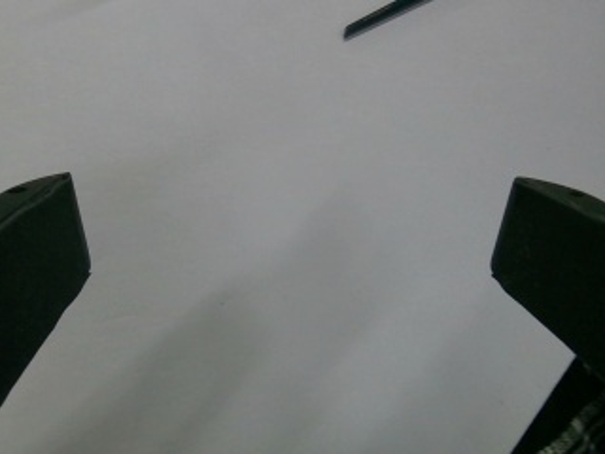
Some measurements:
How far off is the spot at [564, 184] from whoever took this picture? 20.4 centimeters
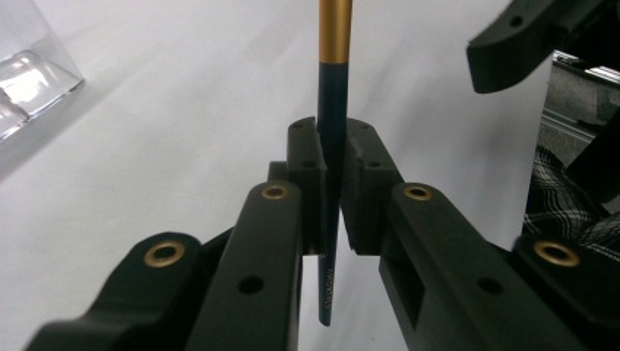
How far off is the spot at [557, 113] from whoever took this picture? 139.3 centimeters
